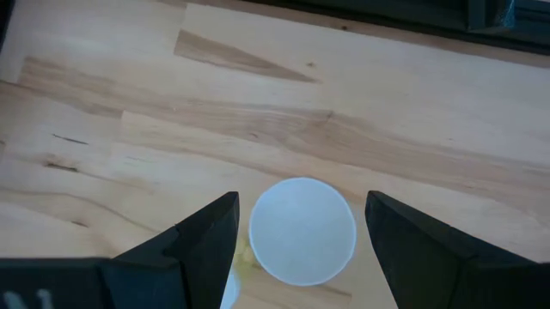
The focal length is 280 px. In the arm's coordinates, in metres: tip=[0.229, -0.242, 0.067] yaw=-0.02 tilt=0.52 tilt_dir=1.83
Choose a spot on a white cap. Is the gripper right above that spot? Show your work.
White cap: pixel (302, 232)
Going straight down, the gripper lands at: (306, 203)
Offset right in the image: about -0.001 m
Offset up in the image: about -0.012 m
Image right, in the arm's axes = (cos(yaw), sin(yaw)) = (cos(-0.02), sin(-0.02)) = (1.000, -0.020)
Image up, in the arm's axes = (-sin(yaw), cos(yaw)) = (0.020, 1.000)
Move = offset right * image right + offset up * image up = -0.001 * (1.000, -0.020) + (-0.012) * (0.020, 1.000) = (-0.001, -0.012) m
Target = tip + move = (0.229, -0.242) + (-0.001, -0.012) = (0.228, -0.254) m
Distance to move = sqrt((-0.001)^2 + (-0.012)^2) = 0.012 m
Lined up (within 0.02 m)? 0.012 < 0.02, so yes
